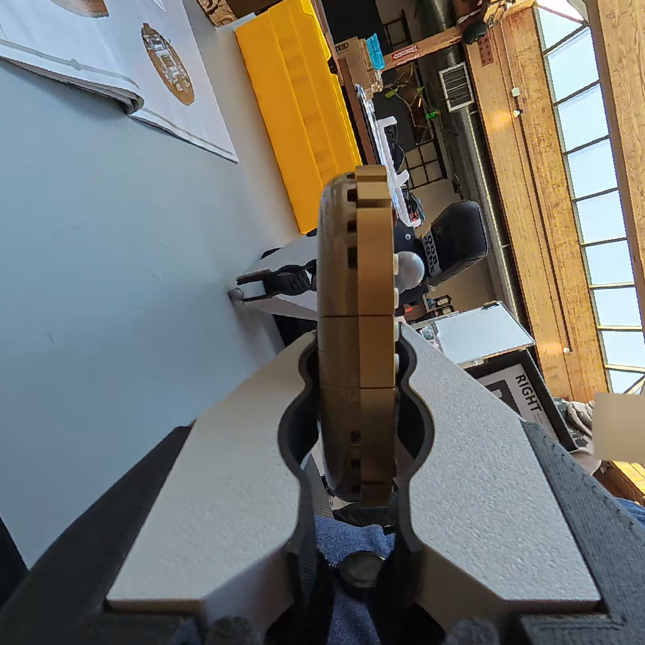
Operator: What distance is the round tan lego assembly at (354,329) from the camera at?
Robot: About 4.0 inches.
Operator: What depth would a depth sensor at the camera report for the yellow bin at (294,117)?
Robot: About 25.9 inches.
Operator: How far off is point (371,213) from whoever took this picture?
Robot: About 4.1 inches.
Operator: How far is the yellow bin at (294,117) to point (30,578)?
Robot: About 26.1 inches.
